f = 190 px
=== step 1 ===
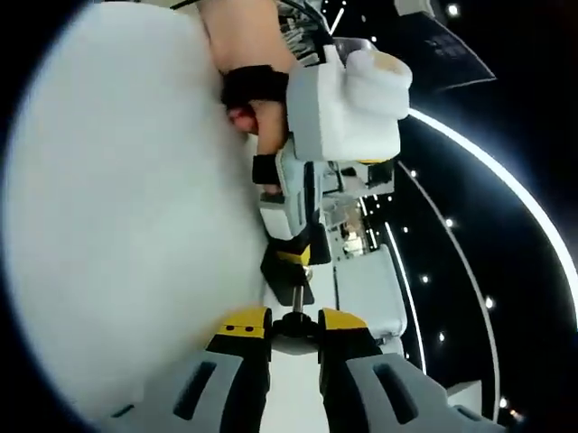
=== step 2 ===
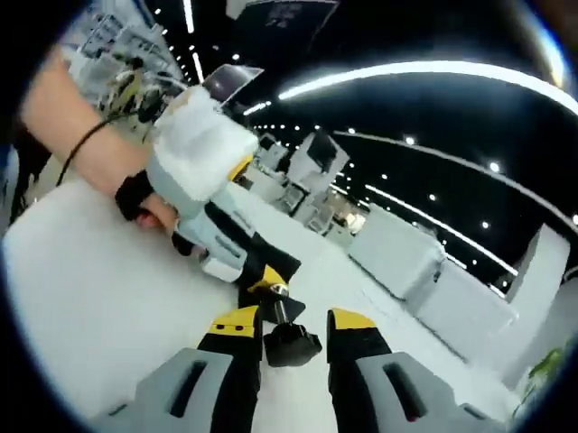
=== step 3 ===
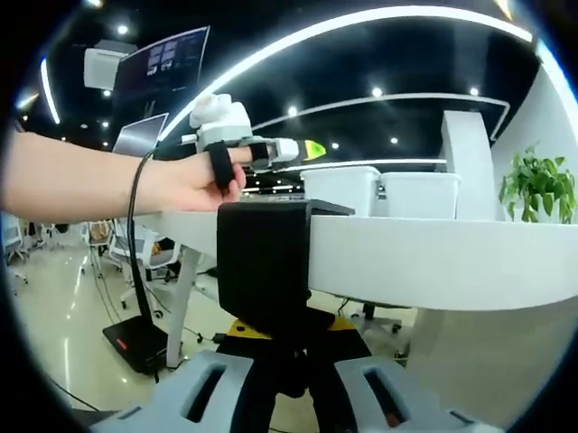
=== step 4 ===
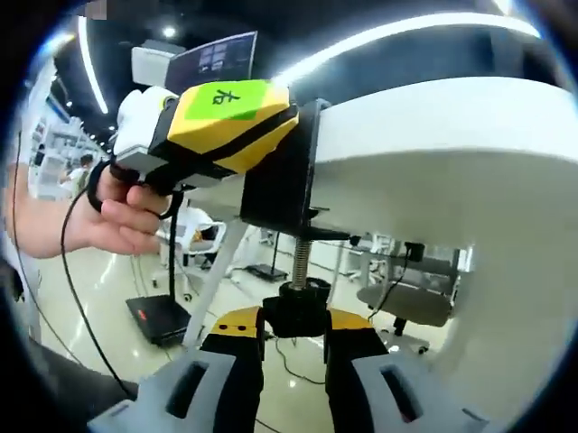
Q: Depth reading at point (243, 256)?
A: around 229.5 cm
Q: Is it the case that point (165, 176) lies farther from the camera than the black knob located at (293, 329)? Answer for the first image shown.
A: no
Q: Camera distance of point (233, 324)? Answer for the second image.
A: around 7.6 cm
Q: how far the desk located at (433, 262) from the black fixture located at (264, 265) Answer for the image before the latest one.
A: around 5.6 cm
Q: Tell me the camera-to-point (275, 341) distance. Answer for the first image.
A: around 9.5 cm
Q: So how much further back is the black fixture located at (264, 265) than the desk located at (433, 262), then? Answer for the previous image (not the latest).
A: around 2.8 cm
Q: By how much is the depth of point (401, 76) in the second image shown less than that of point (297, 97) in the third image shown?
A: 111.7 cm
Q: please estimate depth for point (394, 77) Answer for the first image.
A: around 6.5 cm
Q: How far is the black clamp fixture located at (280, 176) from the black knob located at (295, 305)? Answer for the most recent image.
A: around 6.5 cm
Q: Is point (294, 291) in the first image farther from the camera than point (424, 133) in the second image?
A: no
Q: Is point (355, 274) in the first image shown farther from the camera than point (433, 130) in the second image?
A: no
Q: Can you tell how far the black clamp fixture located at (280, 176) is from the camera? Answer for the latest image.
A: around 7.6 cm
